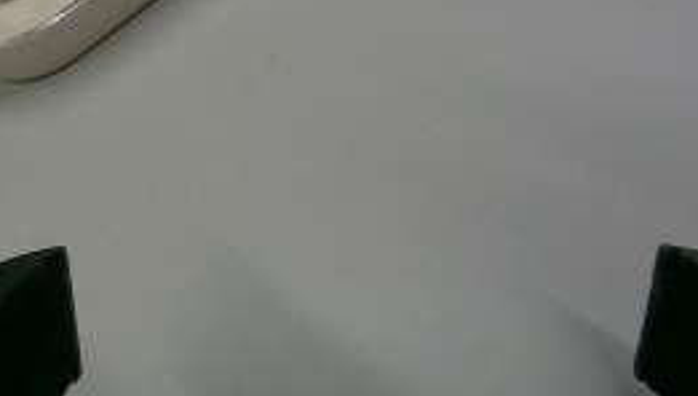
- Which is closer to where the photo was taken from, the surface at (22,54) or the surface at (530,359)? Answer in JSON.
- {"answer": "surface at (530,359)"}
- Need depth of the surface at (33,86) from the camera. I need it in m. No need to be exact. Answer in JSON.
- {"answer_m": 0.18}
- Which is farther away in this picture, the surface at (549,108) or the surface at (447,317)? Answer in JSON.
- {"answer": "surface at (549,108)"}
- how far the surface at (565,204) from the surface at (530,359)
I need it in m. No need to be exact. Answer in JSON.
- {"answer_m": 0.04}
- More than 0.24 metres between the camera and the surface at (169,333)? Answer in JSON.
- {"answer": false}
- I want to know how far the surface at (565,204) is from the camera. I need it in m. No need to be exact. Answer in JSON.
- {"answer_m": 0.13}
